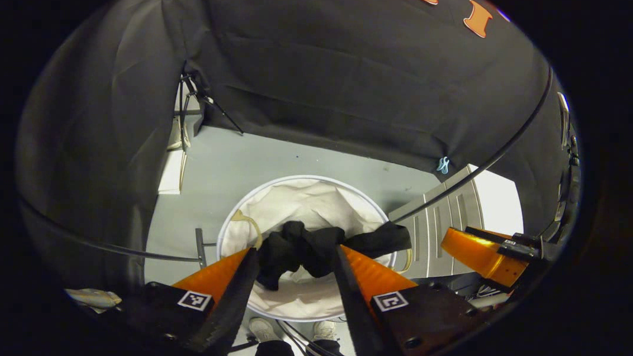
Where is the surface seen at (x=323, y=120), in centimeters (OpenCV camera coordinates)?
(3.8, -31.8, 89.4)

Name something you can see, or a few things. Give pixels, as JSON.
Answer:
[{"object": "hamper", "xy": [306, 299]}, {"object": "garment", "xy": [306, 249]}]

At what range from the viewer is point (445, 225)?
51.5 cm

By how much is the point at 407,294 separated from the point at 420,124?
3.170 ft

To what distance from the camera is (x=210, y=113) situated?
78.7 cm

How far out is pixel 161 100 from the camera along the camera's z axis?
1.657 feet

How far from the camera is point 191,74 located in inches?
21.73

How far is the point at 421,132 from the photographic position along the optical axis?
865 millimetres

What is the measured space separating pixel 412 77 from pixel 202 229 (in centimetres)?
113.1

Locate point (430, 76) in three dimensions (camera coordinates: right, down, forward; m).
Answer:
(0.491, -0.457, 0.565)

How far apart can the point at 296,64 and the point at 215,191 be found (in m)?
0.70

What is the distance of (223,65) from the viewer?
57.5cm

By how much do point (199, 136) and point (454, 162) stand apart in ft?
4.82

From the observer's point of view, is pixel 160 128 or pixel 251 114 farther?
pixel 251 114

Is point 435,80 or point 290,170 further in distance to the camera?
point 290,170

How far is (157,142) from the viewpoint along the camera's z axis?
1.930 feet

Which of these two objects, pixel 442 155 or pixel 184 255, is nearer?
pixel 184 255

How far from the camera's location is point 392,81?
2.117 ft
